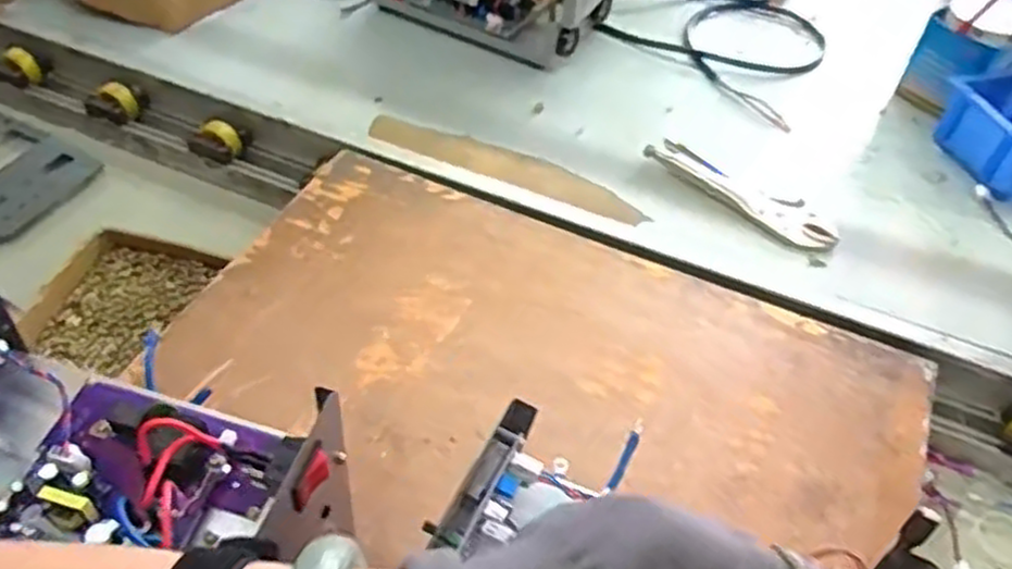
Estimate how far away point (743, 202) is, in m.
0.83
